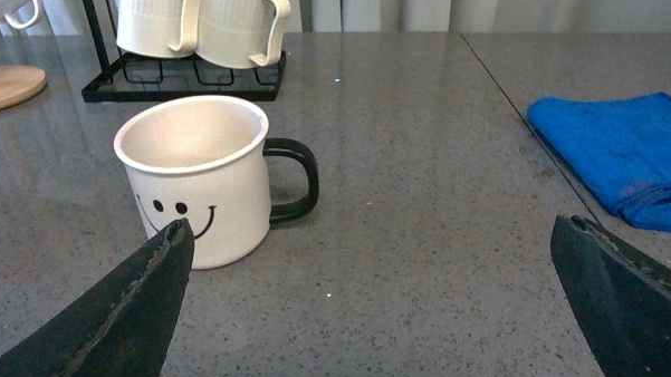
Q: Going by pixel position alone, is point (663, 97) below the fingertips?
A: No.
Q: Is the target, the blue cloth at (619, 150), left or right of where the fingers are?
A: The answer is right.
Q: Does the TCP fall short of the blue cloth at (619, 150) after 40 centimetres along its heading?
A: no
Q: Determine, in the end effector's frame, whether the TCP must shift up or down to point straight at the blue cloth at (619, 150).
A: Move the gripper down.
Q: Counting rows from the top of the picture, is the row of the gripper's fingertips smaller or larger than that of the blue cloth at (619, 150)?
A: The row number is larger for the gripper's fingertips.
